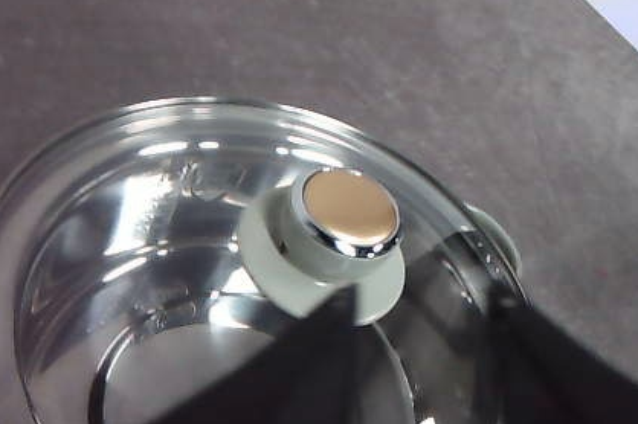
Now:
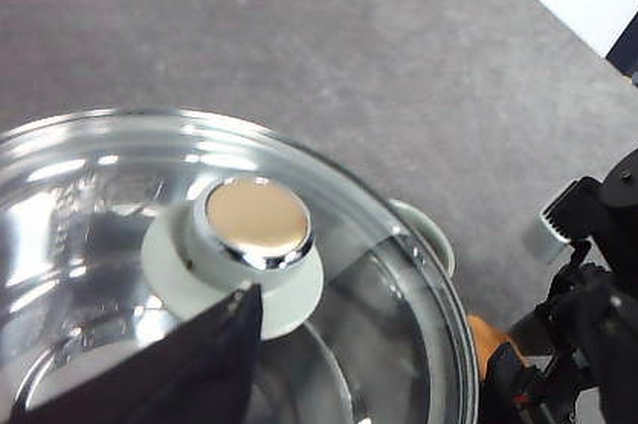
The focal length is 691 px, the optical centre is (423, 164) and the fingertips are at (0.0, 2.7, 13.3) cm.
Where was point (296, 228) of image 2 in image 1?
[385, 220]
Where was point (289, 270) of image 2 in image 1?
[375, 261]
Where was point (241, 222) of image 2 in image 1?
[335, 210]
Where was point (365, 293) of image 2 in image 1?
[434, 295]
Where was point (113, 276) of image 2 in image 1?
[194, 259]
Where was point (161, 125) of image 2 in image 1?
[255, 116]
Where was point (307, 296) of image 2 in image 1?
[390, 288]
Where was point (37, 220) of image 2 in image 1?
[137, 196]
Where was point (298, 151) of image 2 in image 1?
[377, 150]
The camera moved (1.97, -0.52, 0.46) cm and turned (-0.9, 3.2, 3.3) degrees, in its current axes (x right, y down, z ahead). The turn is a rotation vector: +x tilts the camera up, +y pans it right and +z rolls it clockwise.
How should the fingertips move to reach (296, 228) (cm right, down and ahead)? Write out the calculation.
Match in image 1: (385, 220)
Lens distortion: small
Corrected for the turn = (385, 220) rotated by (0.9, -3.2, -3.3) degrees = (349, 213)
Shift in x = 349 - 296 = 53 px
Pixels from centre = 349 - 423 = -74 px
Depth = (focal length * move right - pixels from centre * move ahead) / shift = (691 * 1.97 - (-74) * 0.46) / 53 = (1361.27 - (-34.04)) / 53 = 1395.31 / 53 = 26.3 cm
Right of the camera = (x - centre x) * depth / focal length = (296 - 423) * 26.3 / 691 = -4.8 cm
Down from the camera = (y - centre y) * depth / focal length = (228 - 164) * 26.3 / 691 = 2.4 cm
Offset = (right, down, depth) - fingertips = (-4.8, 2.4, 26.3) - (0.0, 2.7, 13.3) = (-4.8, -0.3, 13.0) cm
Is that point where the fingertips would close? no
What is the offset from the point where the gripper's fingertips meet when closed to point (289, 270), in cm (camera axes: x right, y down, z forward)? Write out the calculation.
Match in image 1: (375, 261)
Lens distortion: small
Corrected for the turn = (375, 261) rotated by (0.9, -3.2, -3.3) degrees = (342, 254)
Shift in x = 342 - 289 = 53 px
Pixels from centre = 342 - 423 = -81 px
Depth = (focal length * move right - pixels from centre * move ahead) / shift = (691 * 1.97 - (-81) * 0.46) / 53 = (1361.27 - (-37.26)) / 53 = 1398.53 / 53 = 26.4 cm
Right of the camera = (x - centre x) * depth / focal length = (289 - 423) * 26.4 / 691 = -5.1 cm
Down from the camera = (y - centre y) * depth / focal length = (270 - 164) * 26.4 / 691 = 4.0 cm
Offset = (right, down, depth) - fingertips = (-5.1, 4.0, 26.4) - (0.0, 2.7, 13.3) = (-5.1, 1.3, 13.1) cm
Is that point where the fingertips would close? no
